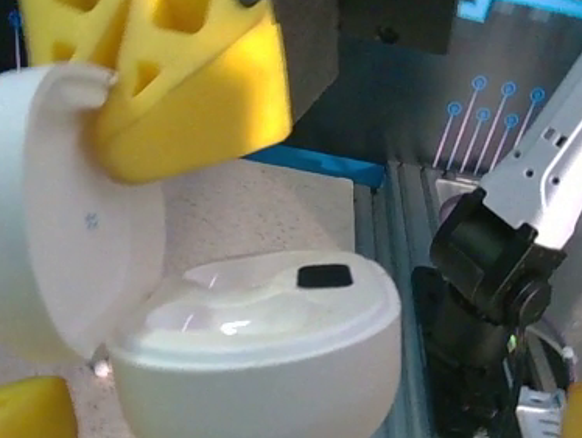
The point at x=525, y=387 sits 0.510 meters from the camera.
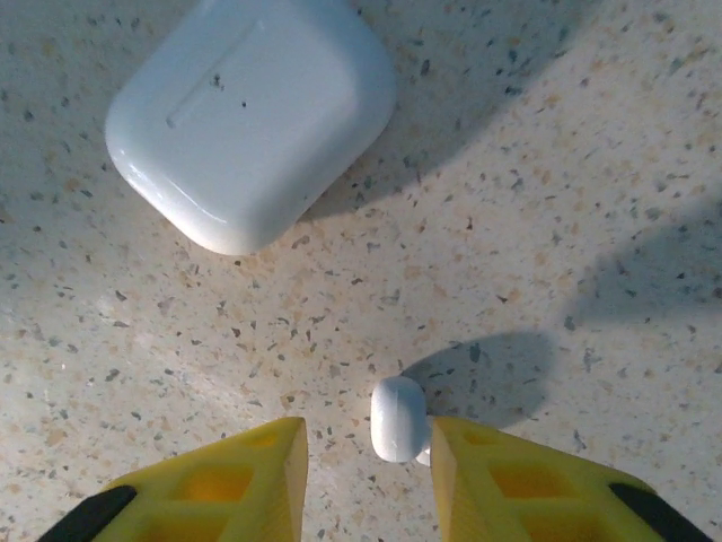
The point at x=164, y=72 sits 0.085 meters from the camera.
